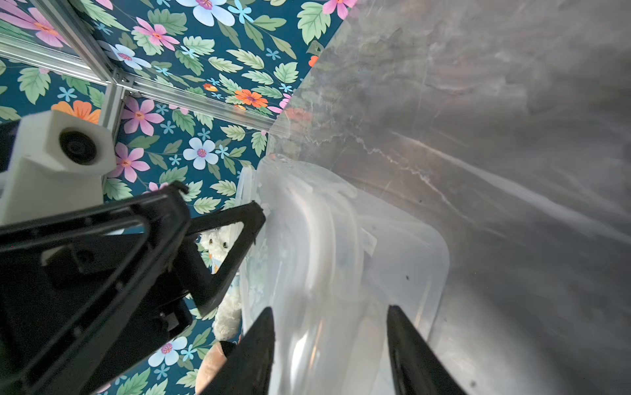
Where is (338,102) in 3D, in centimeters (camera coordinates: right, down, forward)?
(1.6, -9.9, 26.0)

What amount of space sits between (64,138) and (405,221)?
0.202 m

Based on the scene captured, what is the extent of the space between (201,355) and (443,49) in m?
0.845

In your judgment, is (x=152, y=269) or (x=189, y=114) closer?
(x=152, y=269)

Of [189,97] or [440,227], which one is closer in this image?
[440,227]

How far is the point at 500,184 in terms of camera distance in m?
0.099

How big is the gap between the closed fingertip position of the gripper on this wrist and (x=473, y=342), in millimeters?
67

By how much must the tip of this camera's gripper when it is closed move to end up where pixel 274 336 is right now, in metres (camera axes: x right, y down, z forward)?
(-0.023, 0.009, 0.003)

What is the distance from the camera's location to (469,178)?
112 mm

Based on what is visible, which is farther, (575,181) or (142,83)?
(142,83)

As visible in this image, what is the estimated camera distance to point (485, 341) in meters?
0.095

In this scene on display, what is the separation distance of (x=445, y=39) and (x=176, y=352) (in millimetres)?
848

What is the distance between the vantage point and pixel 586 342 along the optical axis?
2.80 inches

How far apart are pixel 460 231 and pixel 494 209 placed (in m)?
0.018

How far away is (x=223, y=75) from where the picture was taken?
510 millimetres

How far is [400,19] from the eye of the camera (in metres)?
0.181

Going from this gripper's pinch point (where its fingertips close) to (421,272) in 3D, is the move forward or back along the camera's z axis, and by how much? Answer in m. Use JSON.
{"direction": "forward", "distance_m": 0.026}

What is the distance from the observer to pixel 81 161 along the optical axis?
0.129 metres

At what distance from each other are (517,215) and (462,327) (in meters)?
0.054

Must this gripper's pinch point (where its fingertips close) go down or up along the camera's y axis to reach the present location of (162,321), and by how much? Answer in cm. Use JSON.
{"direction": "down", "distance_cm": 2.5}

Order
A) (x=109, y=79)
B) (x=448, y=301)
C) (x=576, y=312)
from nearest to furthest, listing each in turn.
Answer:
1. (x=576, y=312)
2. (x=448, y=301)
3. (x=109, y=79)

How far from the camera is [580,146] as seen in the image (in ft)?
0.258

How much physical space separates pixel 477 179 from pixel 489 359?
7.3cm

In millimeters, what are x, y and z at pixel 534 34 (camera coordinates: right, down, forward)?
(91, -64, 96)

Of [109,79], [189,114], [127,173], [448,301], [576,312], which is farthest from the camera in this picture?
[189,114]

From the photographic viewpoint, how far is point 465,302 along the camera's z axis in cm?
10.5

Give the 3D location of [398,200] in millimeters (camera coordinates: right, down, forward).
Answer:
(51, 5, 152)
